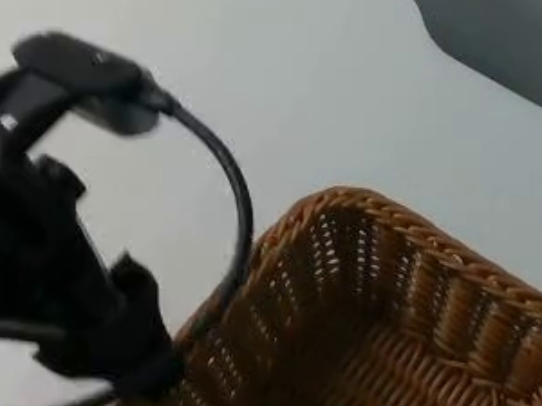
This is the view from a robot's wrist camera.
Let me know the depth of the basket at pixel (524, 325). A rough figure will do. 21 inches
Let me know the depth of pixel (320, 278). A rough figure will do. 22 inches
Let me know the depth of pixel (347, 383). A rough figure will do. 22 inches
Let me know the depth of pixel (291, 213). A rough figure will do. 21 inches
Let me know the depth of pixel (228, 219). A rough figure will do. 24 inches
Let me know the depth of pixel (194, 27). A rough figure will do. 27 inches
